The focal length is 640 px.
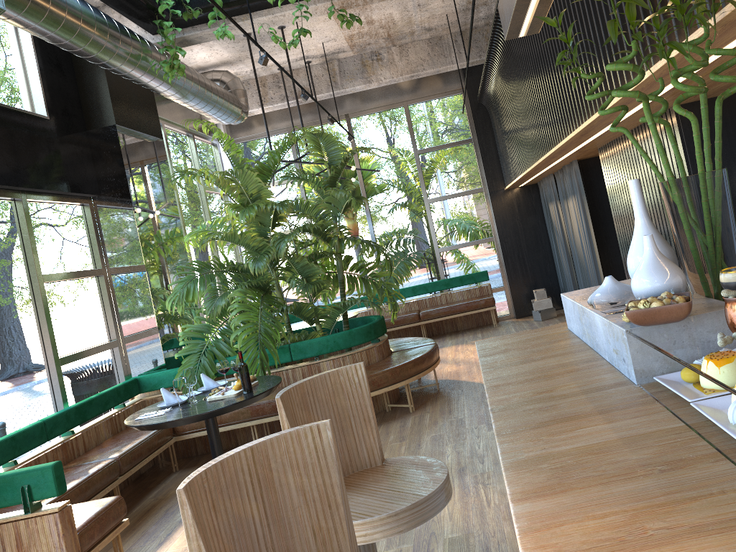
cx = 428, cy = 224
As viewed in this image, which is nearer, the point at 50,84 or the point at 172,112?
the point at 50,84

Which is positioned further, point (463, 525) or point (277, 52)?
point (277, 52)

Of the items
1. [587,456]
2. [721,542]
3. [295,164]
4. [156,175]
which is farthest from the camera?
[295,164]

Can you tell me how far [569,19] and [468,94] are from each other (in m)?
6.23

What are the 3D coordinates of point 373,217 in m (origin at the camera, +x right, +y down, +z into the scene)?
(-0.90, -0.12, 10.38)

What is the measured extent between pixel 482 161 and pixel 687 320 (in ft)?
28.0

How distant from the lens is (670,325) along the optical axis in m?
1.64

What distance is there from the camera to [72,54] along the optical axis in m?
6.23

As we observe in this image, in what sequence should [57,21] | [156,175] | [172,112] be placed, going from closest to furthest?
[57,21], [156,175], [172,112]

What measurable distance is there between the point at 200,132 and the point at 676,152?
856 cm

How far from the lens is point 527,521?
1.08 meters

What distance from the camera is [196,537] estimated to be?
145 centimetres

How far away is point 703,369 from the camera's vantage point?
3.96ft

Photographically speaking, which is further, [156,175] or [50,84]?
[156,175]

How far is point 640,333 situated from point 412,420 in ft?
14.2

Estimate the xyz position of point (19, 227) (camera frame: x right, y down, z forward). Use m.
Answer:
(-3.31, 0.02, 5.16)

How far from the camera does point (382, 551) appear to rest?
3331mm

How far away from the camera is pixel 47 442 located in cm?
496

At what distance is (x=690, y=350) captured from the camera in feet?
4.47

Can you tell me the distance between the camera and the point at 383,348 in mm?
6388

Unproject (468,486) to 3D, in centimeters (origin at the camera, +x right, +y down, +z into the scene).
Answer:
(25, 161, 392)

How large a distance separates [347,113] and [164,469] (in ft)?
20.2

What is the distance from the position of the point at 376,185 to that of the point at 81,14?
6.06 m
